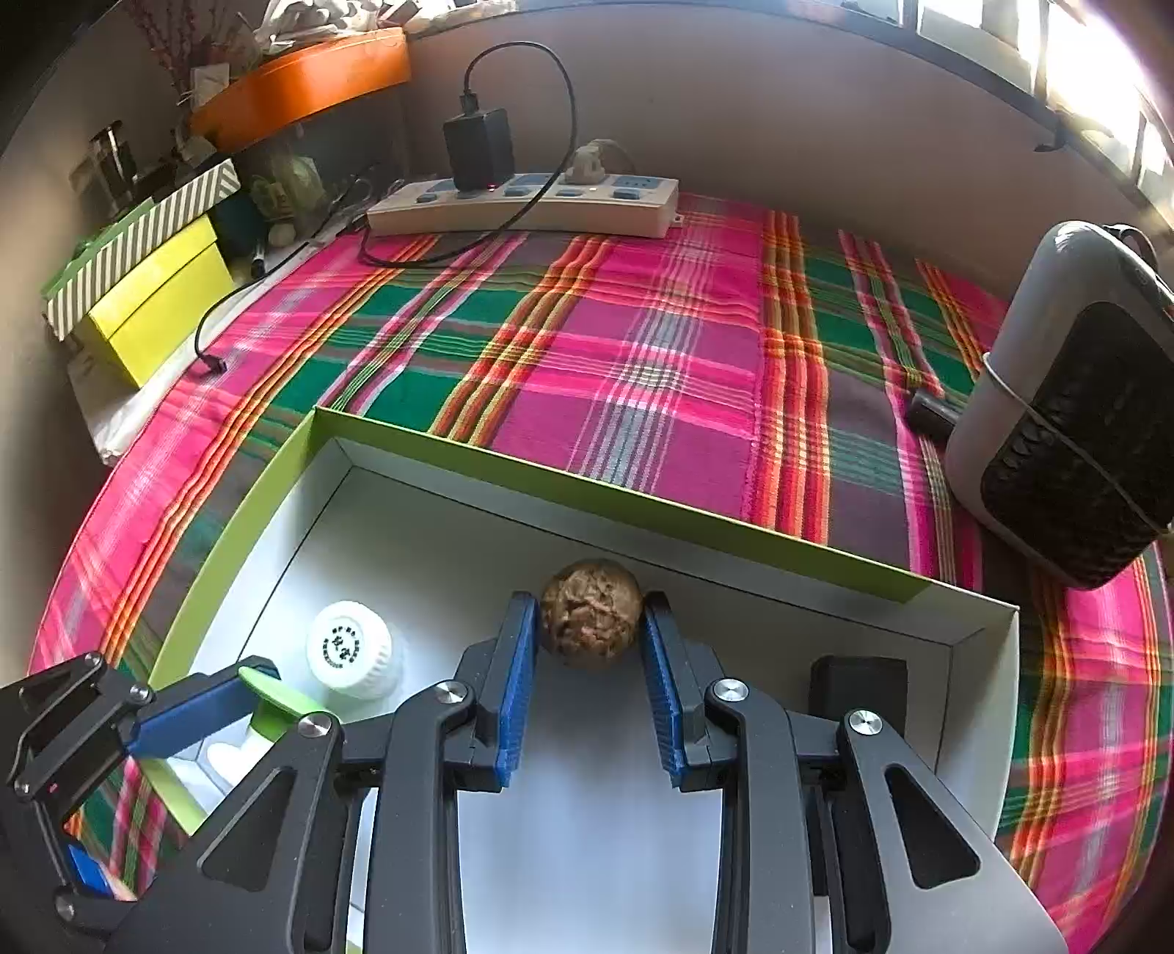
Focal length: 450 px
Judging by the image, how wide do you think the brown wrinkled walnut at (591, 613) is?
26 mm
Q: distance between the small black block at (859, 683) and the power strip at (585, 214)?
305 mm
